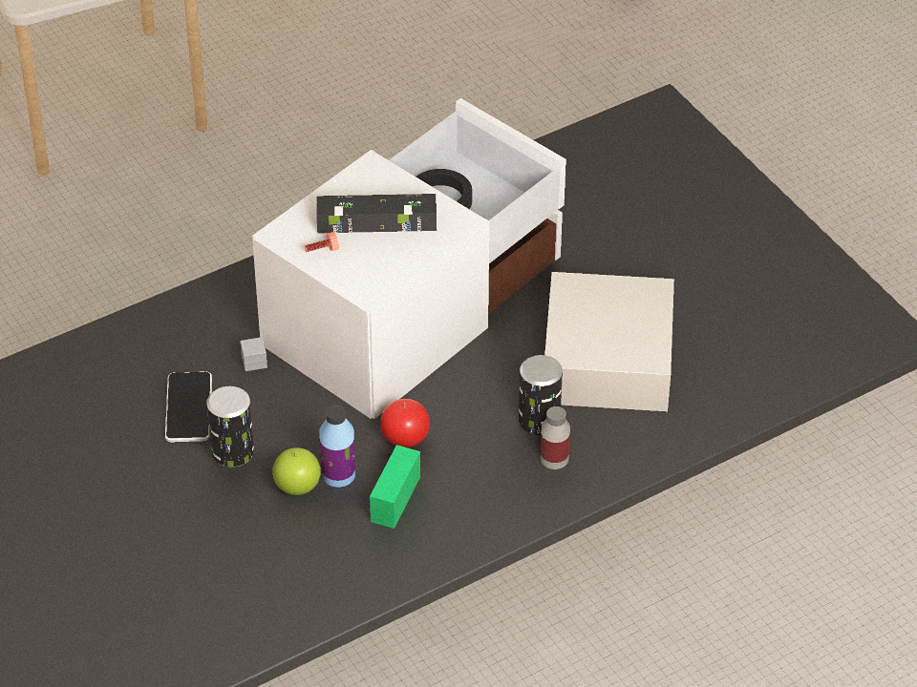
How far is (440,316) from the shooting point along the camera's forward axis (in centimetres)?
408.4

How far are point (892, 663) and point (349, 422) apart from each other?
4.774 feet

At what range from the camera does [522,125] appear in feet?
19.54

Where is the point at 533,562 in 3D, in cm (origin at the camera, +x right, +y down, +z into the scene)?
(14.7, 43.0, 505.0)

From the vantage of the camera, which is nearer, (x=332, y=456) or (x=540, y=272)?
(x=332, y=456)

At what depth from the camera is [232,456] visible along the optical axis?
3.99 meters

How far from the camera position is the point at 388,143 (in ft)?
19.39

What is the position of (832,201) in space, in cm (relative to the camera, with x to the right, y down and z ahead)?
(83.8, -31.8, 577.7)

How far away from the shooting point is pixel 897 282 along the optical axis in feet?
18.36

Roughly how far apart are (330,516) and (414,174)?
0.65 m

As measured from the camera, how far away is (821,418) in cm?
531.8

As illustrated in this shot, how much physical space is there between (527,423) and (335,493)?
324 millimetres

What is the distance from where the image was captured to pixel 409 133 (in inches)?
233.75

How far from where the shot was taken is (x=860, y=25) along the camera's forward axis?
6214 millimetres

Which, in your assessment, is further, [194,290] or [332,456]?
[194,290]

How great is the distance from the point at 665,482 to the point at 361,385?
0.50 metres
